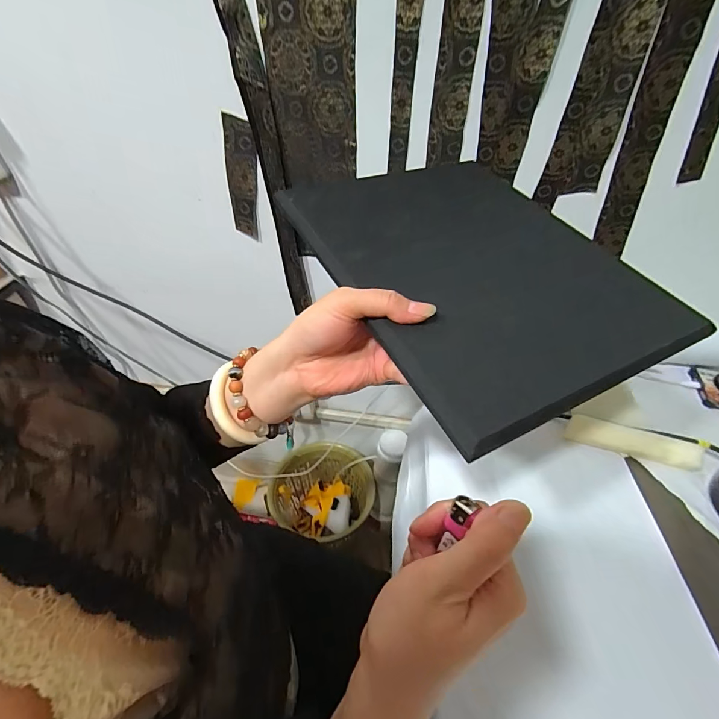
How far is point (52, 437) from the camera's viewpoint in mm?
198

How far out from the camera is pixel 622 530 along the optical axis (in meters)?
0.405

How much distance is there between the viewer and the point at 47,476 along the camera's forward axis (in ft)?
0.599

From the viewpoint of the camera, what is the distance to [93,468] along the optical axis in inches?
8.09

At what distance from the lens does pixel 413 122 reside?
48.7cm

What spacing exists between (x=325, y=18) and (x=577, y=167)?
0.356 meters

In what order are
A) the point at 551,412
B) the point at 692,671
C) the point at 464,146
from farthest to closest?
the point at 464,146
the point at 692,671
the point at 551,412

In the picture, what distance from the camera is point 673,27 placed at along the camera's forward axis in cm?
39.5

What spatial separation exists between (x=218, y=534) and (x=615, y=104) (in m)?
0.601

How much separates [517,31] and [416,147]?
0.152 m

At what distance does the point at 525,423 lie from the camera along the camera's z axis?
22.4cm

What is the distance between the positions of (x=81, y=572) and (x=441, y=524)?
0.184 metres

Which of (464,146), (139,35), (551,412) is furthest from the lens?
(139,35)

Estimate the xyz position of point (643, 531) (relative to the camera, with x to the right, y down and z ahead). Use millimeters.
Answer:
(294, 179, 398)

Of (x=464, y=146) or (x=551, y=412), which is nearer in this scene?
(x=551, y=412)

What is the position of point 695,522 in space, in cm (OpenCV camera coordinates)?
(37.7, 18.4, 43.2)

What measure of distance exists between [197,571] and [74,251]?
0.752 m

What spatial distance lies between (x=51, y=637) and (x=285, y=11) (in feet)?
1.928

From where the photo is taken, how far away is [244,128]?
0.528 meters

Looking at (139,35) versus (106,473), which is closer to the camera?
(106,473)

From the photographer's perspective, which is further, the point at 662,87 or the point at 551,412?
the point at 662,87

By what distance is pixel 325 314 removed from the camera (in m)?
0.258

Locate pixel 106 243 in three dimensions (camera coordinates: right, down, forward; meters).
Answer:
(-0.502, -0.230, 0.744)
